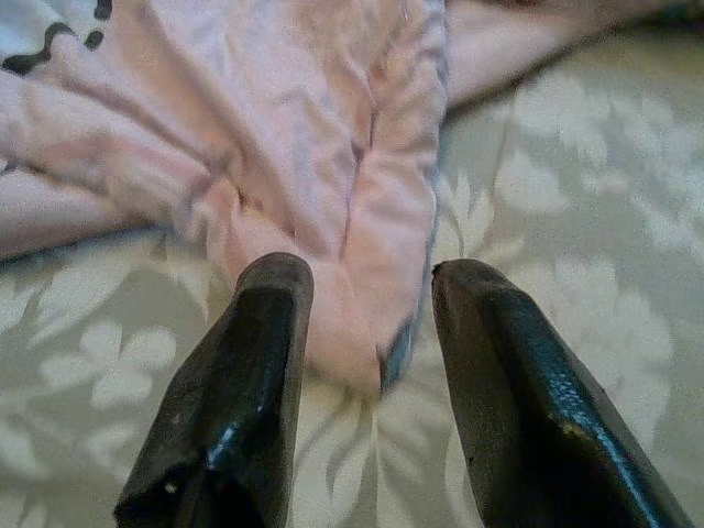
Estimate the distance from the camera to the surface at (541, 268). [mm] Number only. 256
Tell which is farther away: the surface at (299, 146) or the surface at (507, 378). surface at (299, 146)
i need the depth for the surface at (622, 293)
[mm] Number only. 251
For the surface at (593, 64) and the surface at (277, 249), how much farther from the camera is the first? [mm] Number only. 142
